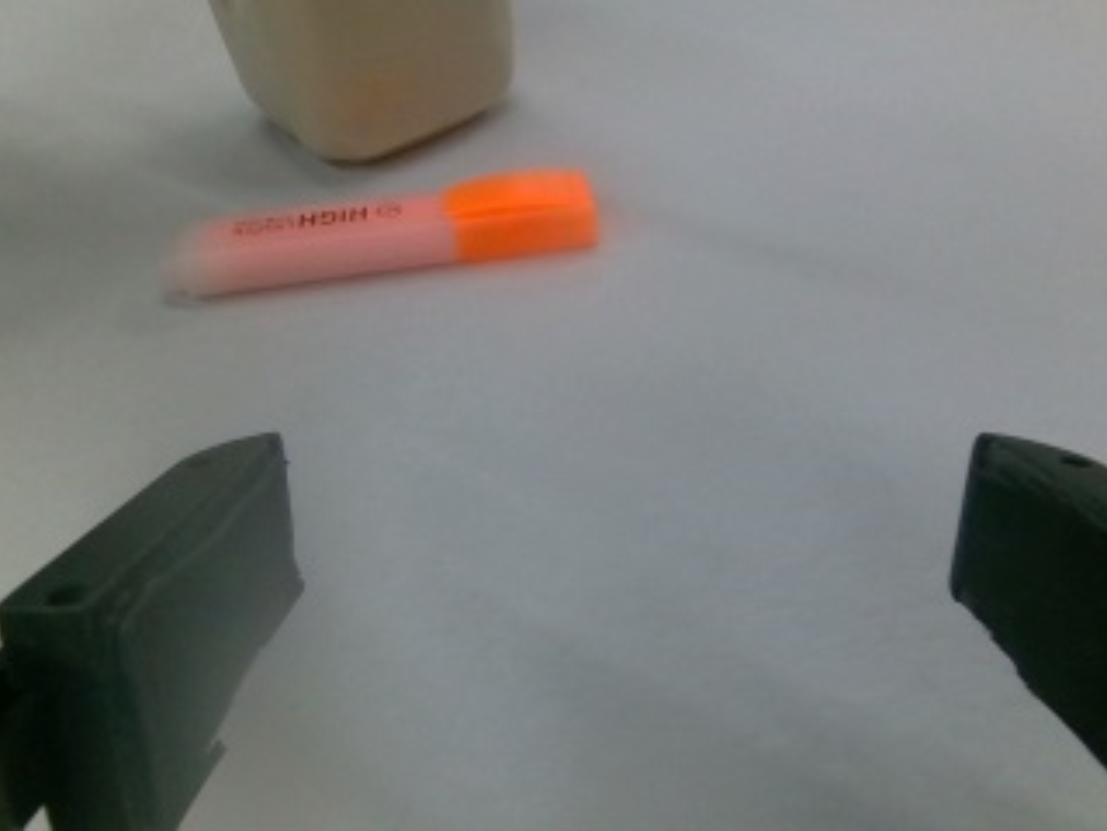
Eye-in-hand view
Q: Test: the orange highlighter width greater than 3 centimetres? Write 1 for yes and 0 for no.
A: 0
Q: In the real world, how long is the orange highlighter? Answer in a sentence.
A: Physically, the orange highlighter is about 11.5 centimetres in length.
